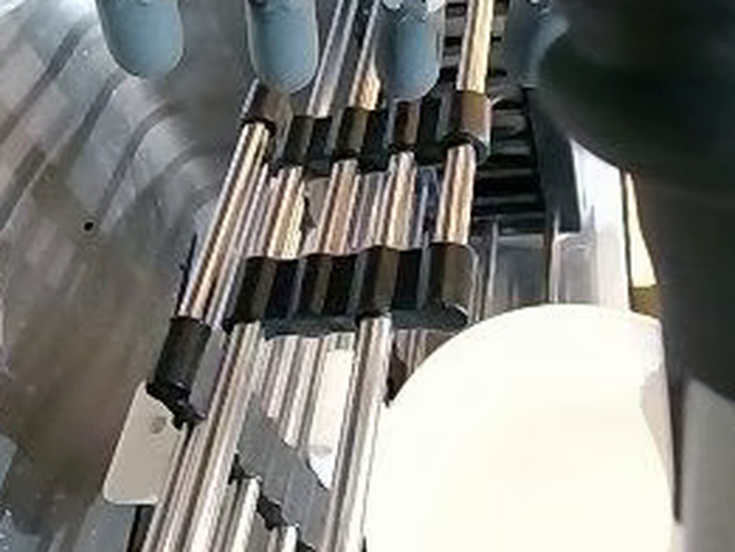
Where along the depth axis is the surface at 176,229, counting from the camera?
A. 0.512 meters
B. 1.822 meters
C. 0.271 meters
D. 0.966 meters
A
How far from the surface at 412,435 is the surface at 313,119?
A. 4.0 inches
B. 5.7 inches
B
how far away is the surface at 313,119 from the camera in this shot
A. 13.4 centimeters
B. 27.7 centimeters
B
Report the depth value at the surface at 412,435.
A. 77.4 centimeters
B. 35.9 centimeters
B
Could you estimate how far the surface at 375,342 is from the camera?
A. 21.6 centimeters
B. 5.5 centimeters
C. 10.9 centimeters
A
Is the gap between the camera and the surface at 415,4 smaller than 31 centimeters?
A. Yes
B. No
A
